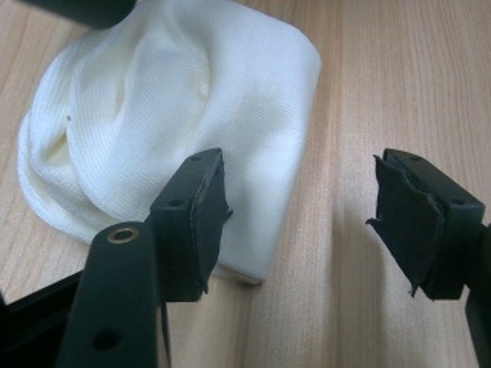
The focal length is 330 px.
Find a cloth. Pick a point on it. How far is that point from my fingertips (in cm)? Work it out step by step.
Where the fingertips would meet: at (310, 190), depth ~ 11.2 cm
Cloth: at (181, 83), depth ~ 9.9 cm
Forward = object depth - fingertip depth = 9.9 - 11.2 = -1.3 cm
Right of the fingertips ~ -3.9 cm
Down from the fingertips ~ -3.2 cm
Total distance = sqrt(forward**2 + right**2 + down**2) = sqrt((-1.3)**2 + (-3.9)**2 + (-3.2)**2) = 5.2 cm
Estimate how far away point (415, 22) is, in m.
0.16
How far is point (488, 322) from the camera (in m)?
0.06
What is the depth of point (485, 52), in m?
0.15
